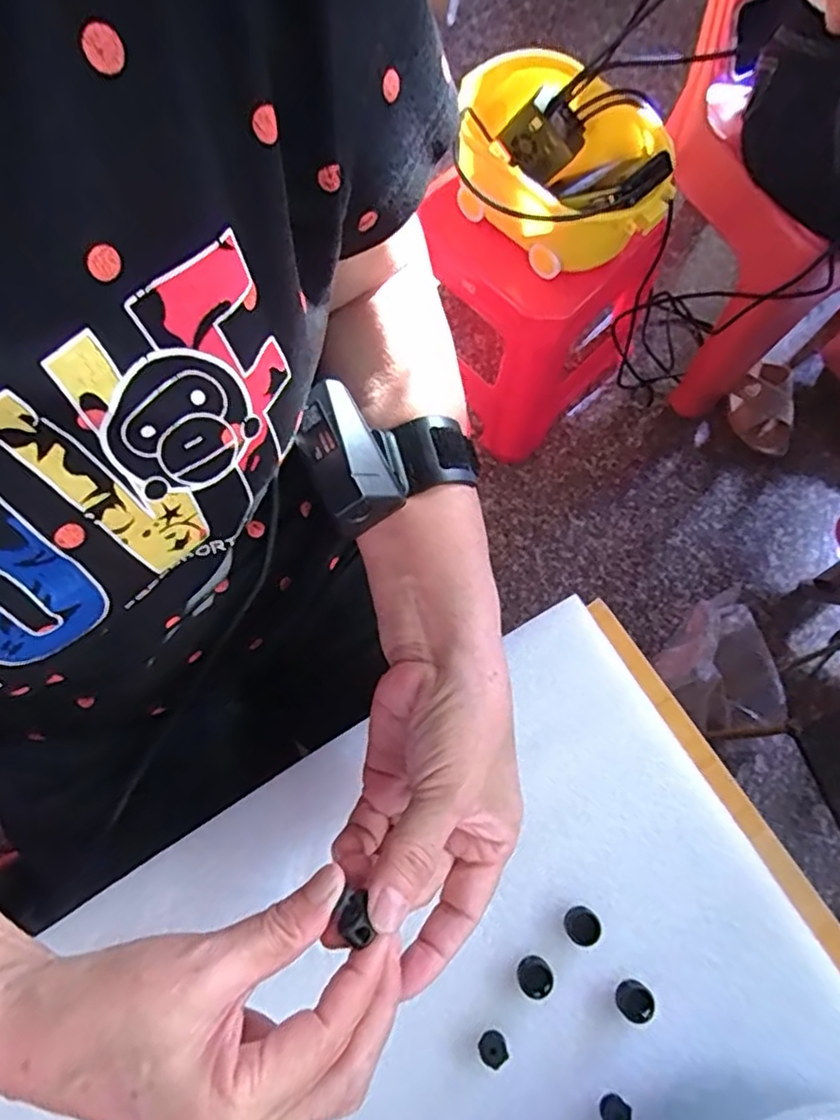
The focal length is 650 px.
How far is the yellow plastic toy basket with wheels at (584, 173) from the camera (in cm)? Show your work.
Edge pixels: (553, 50), (553, 279)
Physical size ≈ 27.3 cm
Apparent size = 279 - 50 = 229 px
Depth = focal length × physical size / apparent size = 650 × 27.3 / 229 = 77.5 cm
